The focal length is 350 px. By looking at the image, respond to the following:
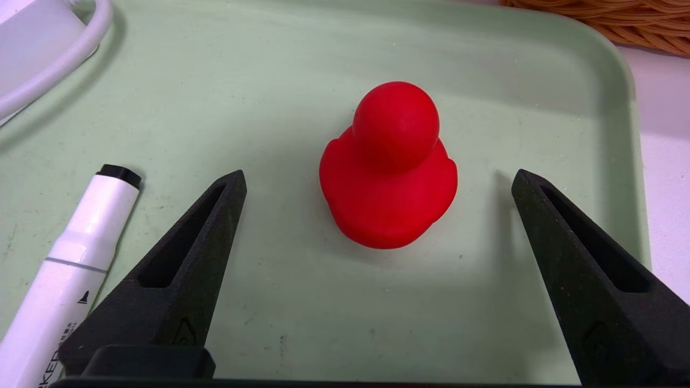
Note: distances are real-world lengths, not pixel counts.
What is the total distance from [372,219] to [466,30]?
11.1 cm

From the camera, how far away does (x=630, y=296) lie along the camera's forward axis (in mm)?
70

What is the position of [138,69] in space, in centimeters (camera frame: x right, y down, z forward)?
(-9.8, -6.0, 16.3)

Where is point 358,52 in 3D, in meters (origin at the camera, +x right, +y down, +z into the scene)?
(0.005, -0.067, 0.163)

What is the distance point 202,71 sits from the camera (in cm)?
16.1

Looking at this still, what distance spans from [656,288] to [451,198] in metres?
0.055

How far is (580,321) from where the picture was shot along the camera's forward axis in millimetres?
80

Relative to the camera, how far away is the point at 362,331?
4.58 inches

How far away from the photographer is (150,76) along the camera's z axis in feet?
0.529

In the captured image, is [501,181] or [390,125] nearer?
[390,125]

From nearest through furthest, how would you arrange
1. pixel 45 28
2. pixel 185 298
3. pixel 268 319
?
pixel 185 298 → pixel 268 319 → pixel 45 28

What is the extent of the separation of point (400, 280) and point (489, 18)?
12.4 cm

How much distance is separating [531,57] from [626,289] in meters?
0.119

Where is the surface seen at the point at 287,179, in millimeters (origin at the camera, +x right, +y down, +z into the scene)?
(-24, -7, 139)

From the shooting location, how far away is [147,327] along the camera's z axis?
0.063 meters

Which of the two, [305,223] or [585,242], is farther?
[305,223]

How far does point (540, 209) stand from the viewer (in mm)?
99

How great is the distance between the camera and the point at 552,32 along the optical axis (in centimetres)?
15.2

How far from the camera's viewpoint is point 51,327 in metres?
0.107

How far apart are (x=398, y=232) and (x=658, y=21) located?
14.1 cm

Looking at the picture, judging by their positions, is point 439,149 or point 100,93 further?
point 100,93

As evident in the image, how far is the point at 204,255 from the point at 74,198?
3.66 inches

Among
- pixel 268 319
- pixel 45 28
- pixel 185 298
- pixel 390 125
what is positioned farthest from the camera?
pixel 45 28
